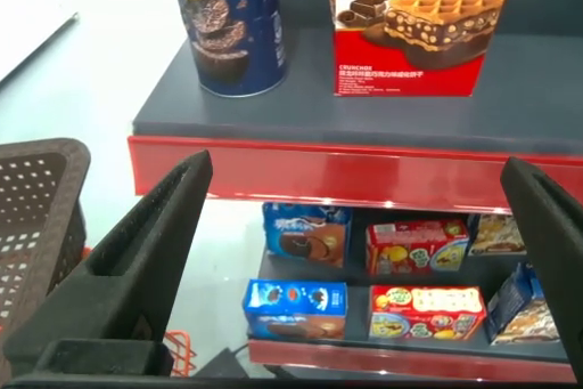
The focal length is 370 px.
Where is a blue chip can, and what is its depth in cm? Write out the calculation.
Pixel: (236, 35)
Edges: (188, 40), (280, 26)
Size in pixels = sqrt((280 - 188)^2 + (40 - 26)^2) = 93 px
Actual size ≈ 6.2 cm
Depth = focal length * actual size / size in pixels = 370 * 6.2 / 93 = 24.7 cm
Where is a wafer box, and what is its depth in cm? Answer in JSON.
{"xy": [411, 35], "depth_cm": 22.5}
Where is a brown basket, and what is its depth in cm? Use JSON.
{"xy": [9, 241], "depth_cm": 34.2}
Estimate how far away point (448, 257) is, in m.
0.59
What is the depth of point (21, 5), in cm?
204.5
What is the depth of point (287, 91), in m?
0.26
